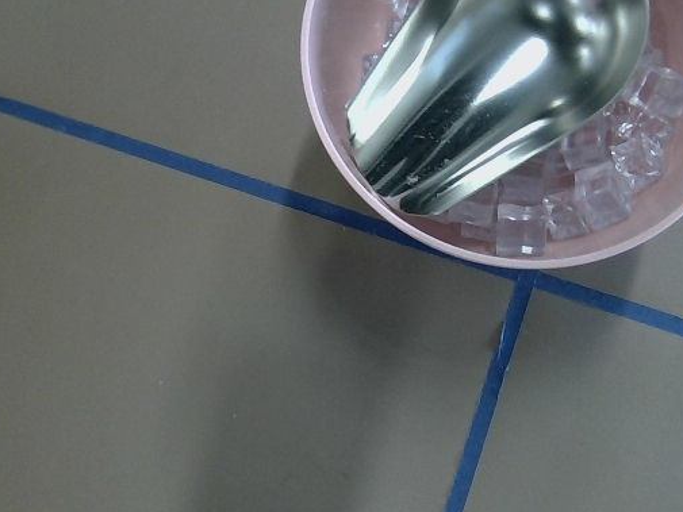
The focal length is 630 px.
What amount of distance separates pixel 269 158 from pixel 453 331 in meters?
0.149

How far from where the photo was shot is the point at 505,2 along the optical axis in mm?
289

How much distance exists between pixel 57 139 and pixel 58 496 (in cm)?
20.8

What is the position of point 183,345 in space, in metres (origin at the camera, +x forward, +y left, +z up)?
(0.363, 0.090, -0.051)

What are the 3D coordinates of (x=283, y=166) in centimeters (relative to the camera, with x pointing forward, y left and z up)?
(37.5, 3.4, 5.3)

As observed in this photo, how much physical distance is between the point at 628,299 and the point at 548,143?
12.1 cm

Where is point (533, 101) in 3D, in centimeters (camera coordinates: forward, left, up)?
(28.8, -8.9, 7.2)

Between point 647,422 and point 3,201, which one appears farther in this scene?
point 3,201

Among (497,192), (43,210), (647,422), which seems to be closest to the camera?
(497,192)

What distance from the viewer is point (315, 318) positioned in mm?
359

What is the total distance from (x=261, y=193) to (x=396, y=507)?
19.5 centimetres

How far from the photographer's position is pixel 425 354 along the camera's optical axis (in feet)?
1.152

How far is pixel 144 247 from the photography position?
14.72 inches

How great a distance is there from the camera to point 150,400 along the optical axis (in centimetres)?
35.9

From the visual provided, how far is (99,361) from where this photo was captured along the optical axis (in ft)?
1.199

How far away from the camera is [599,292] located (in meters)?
0.348

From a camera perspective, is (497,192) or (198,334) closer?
(497,192)

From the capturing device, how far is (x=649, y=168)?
1.004 ft

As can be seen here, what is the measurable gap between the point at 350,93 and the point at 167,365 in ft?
0.602

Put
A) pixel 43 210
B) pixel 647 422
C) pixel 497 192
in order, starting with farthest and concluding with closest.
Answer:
pixel 43 210, pixel 647 422, pixel 497 192

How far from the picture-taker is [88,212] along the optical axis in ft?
1.246

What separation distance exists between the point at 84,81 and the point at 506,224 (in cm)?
26.8

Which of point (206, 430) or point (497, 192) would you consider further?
point (206, 430)
